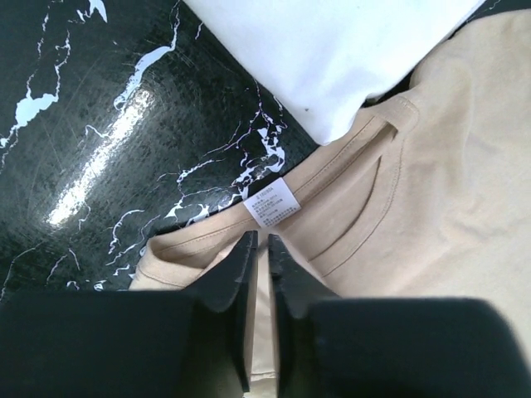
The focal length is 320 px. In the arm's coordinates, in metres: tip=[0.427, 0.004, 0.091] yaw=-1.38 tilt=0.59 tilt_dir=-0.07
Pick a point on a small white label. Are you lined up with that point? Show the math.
Small white label: pixel (272, 201)
Going straight down, the gripper lands at: (245, 200)
Offset right in the image ≈ 0.019 m
Offset up in the image ≈ -0.002 m
Image right, in the arm's axes = (cos(yaw), sin(yaw)) = (cos(-1.38), sin(-1.38)) = (0.190, -0.982)
Image up, in the arm's axes = (-sin(yaw), cos(yaw)) = (0.982, 0.190)
Move = offset right · image right + offset up · image up = 0.019 · (0.190, -0.982) + (-0.002) · (0.982, 0.190) = (0.002, -0.019) m
New position = tip + move = (0.427, 0.004) + (0.002, -0.019) = (0.429, -0.015) m
Length of the move = √(0.002² + (-0.019)²) = 0.019 m
Lined up (within 0.02 m)? 0.019 < 0.02, so yes
